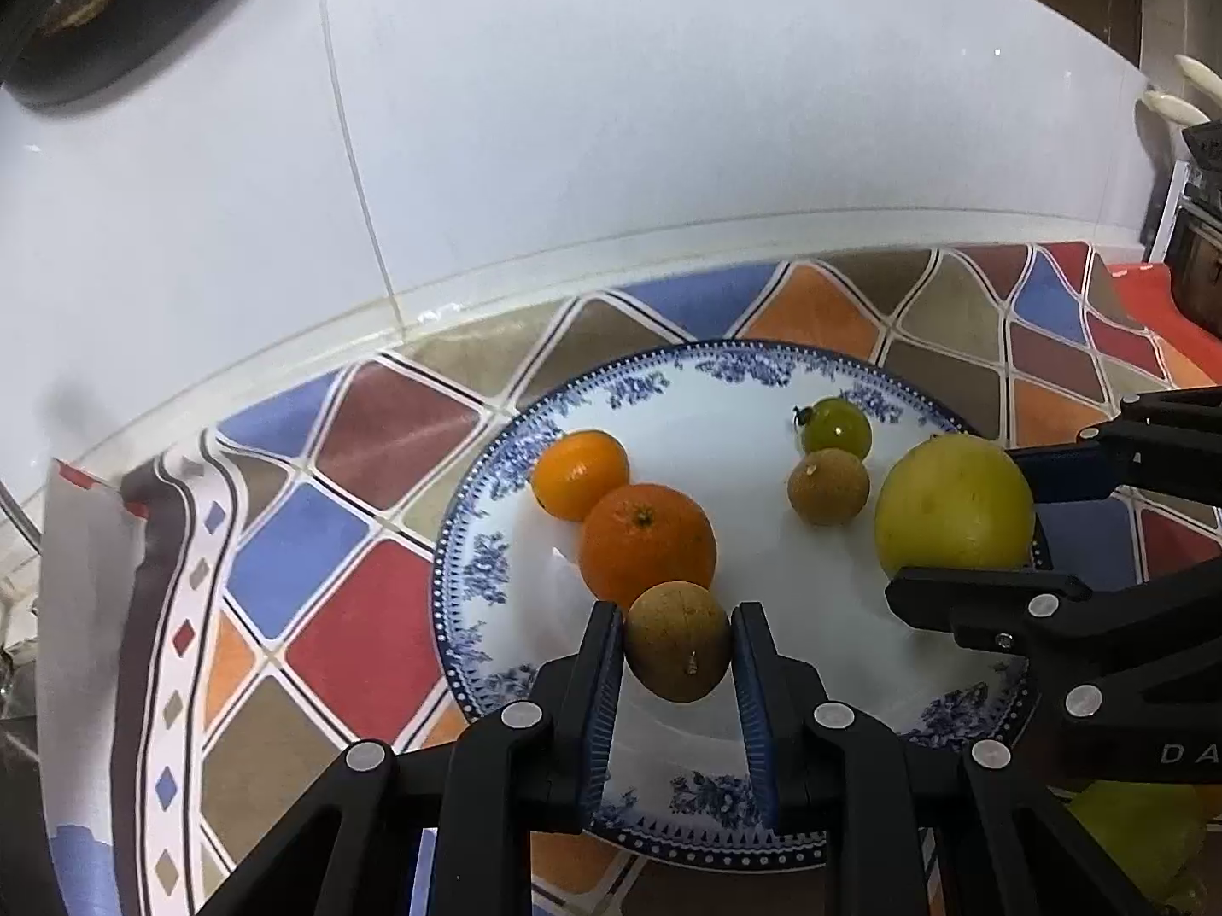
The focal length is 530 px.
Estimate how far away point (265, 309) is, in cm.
18.8
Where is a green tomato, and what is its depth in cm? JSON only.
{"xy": [837, 428], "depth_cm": 19.2}
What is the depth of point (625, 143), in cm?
20.9
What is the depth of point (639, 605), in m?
0.116
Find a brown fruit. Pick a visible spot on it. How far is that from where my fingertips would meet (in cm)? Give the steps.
Where the fingertips would meet: pixel (675, 620), depth ≈ 13.1 cm
Brown fruit: pixel (681, 641), depth ≈ 11.0 cm
Ahead = object depth - fingertip depth = 11.0 - 13.1 = -2.1 cm
Right of the fingertips ≈ 0.1 cm
Down from the fingertips ≈ -0.1 cm
Distance = √(ahead² + right² + down²) = √((-2.1)² + 0.1² + (-0.1)²) = 2.1 cm
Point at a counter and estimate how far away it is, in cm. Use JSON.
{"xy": [342, 554], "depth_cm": 18.7}
